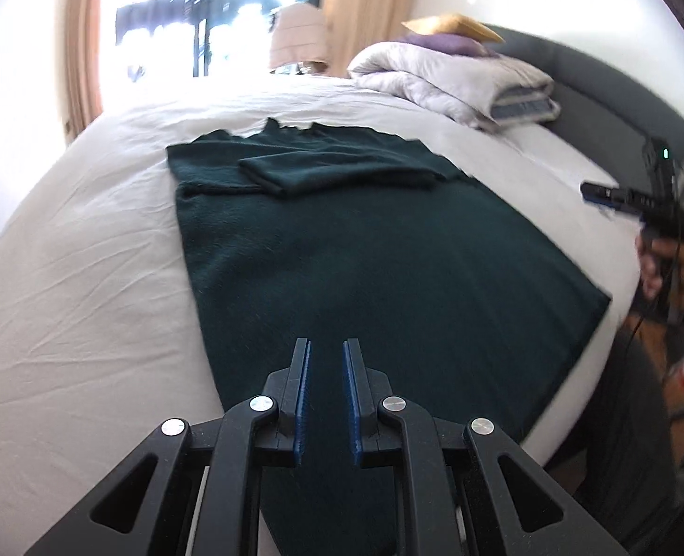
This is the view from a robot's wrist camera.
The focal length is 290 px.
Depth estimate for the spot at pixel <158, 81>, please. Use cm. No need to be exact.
About 205 centimeters.
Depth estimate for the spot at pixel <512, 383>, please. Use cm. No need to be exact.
About 23 centimeters.
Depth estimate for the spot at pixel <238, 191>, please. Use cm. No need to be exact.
About 33 centimeters.
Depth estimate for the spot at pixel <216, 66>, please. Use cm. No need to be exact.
About 223 centimeters.
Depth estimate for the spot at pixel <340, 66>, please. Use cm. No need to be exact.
About 245 centimeters.
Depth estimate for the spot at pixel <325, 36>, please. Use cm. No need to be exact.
About 211 centimeters.
